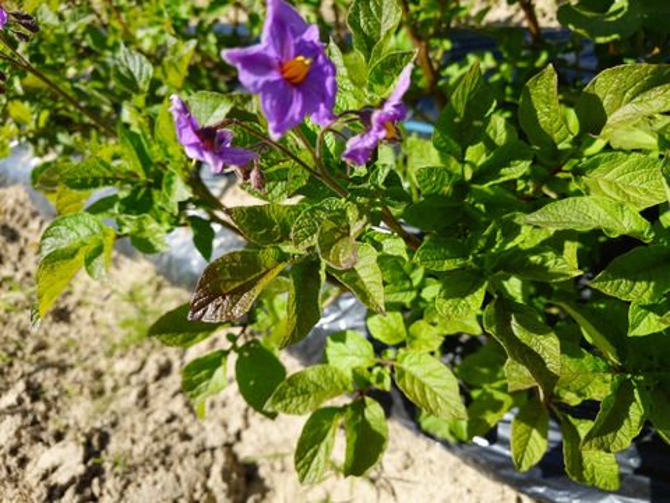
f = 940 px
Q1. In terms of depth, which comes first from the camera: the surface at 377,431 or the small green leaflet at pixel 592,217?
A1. The small green leaflet at pixel 592,217

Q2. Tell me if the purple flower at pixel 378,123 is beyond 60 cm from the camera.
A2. No

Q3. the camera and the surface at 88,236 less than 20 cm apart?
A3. No

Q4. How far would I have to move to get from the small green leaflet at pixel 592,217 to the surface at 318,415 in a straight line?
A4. About 13.8 cm

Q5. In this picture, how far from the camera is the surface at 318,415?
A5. About 37.2 cm

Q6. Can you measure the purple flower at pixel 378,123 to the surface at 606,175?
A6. About 10.1 cm

